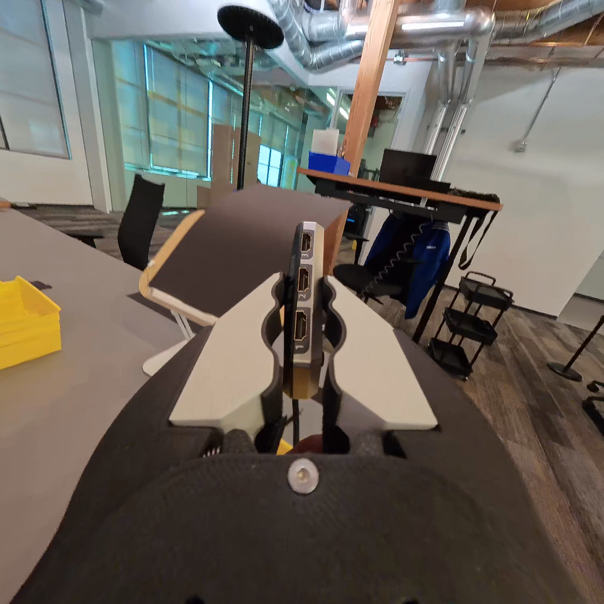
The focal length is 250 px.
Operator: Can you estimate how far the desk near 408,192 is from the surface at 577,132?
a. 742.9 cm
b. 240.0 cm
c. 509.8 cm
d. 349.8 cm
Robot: d
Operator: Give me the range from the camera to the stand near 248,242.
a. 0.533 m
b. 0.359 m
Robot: a
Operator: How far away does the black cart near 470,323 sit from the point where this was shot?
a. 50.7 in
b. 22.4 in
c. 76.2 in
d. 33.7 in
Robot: c
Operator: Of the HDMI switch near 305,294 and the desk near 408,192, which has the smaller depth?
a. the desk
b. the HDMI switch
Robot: b
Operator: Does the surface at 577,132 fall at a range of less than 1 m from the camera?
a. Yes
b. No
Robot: b
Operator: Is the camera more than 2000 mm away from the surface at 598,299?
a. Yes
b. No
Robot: a
